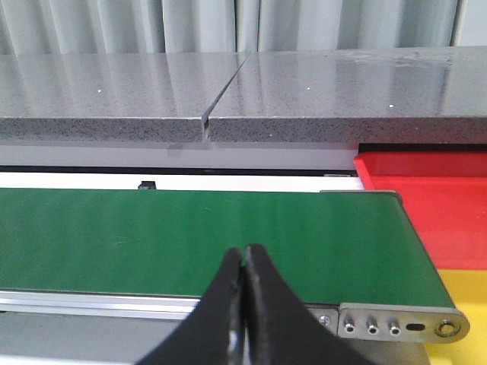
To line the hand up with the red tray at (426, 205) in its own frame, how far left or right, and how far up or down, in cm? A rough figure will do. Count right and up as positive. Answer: 23, -13
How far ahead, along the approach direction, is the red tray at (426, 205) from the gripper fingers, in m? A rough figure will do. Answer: 0.34
